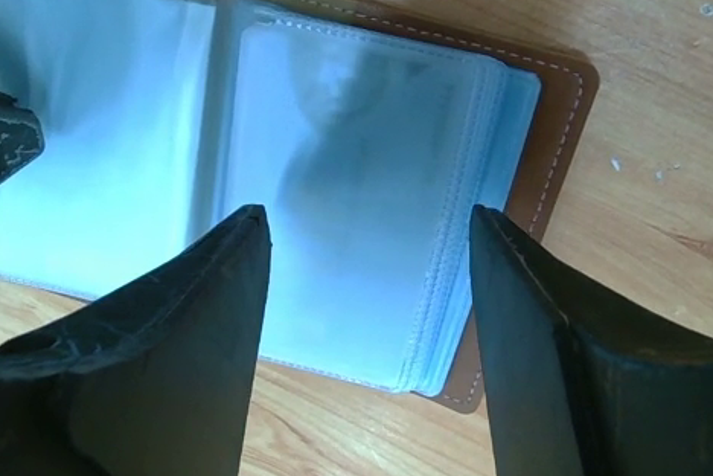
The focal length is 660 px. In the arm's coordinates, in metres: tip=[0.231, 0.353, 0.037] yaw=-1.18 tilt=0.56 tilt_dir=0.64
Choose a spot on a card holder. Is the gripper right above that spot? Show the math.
Card holder: pixel (252, 9)
Spot straight below the gripper: (351, 205)
Gap right in the image ≈ -0.022 m
Gap up in the image ≈ 0.046 m
Image right, in the arm's axes = (cos(yaw), sin(yaw)) = (cos(-1.18), sin(-1.18)) = (0.381, -0.925)
Image up, in the arm's axes = (-sin(yaw), cos(yaw)) = (0.925, 0.381)
Move = gap right · image right + gap up · image up = -0.022 · (0.381, -0.925) + 0.046 · (0.925, 0.381) = (0.034, 0.038) m
New position = tip + move = (0.231, 0.353) + (0.034, 0.038) = (0.265, 0.391) m
Distance to move = √(0.034² + 0.038²) = 0.051 m
Lined up (within 0.02 m)? 0.051 ≥ 0.02, so no
